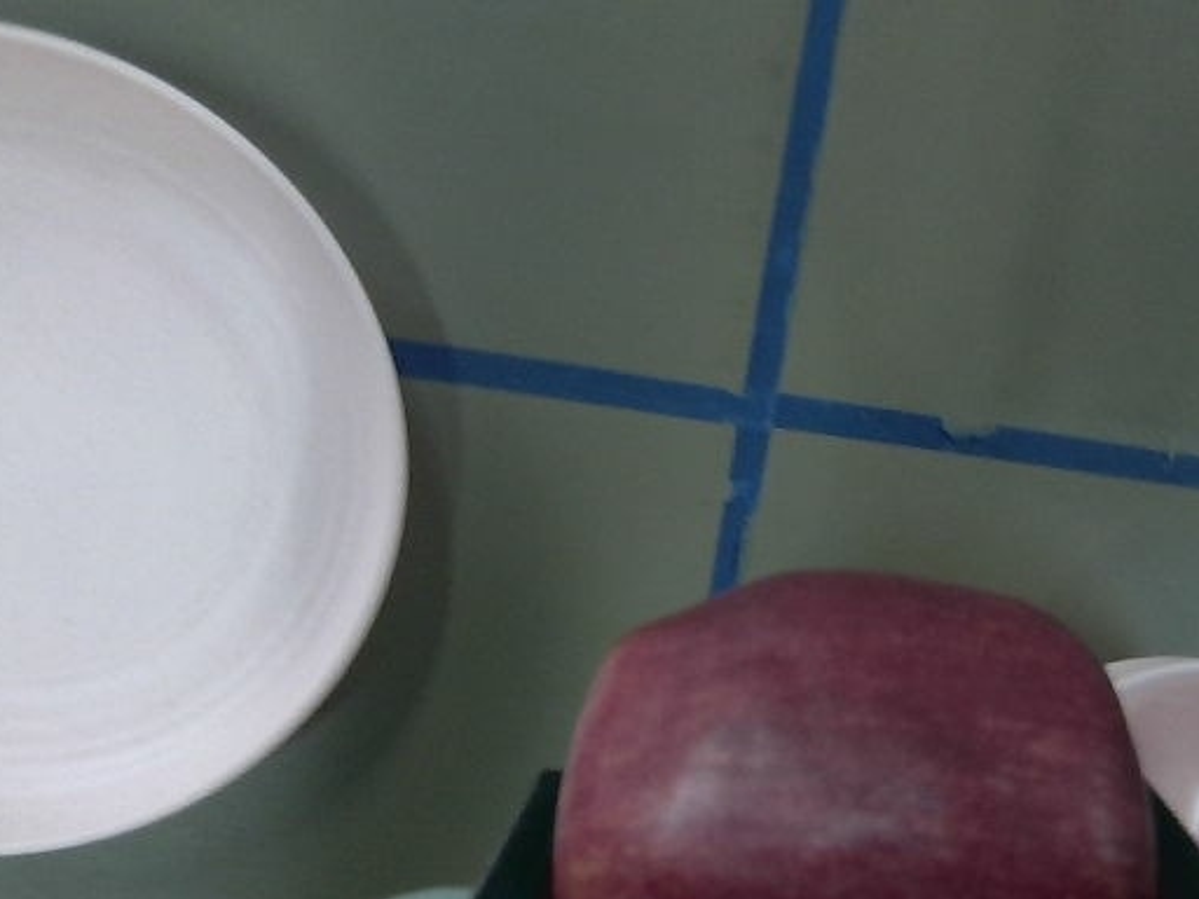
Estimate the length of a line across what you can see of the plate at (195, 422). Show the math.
True size: about 16.5 cm
Edges: (195, 104), (195, 799)
Size in pixels = 799 - 104 = 695 px
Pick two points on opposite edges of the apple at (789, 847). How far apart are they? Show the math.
True size: about 6.7 cm
Edges: (556, 847), (1150, 847)
Size in pixels = 1150 - 556 = 594 px
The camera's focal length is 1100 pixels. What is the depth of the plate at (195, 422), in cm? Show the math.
Depth = focal length * true size / size in pixels = 1100 * 16.5 / 695 = 26.1 cm
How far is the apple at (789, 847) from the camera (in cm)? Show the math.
Depth = focal length * true size / size in pixels = 1100 * 6.7 / 594 = 12.4 cm
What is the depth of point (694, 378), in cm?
30.1
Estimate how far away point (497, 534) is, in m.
0.300
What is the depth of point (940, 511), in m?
0.319
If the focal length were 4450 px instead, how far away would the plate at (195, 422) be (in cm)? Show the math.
Depth = focal length * true size / size in pixels = 4450 * 16.5 / 695 = 105.6 cm
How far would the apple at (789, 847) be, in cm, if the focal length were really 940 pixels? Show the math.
Depth = focal length * true size / size in pixels = 940 * 6.7 / 594 = 10.6 cm
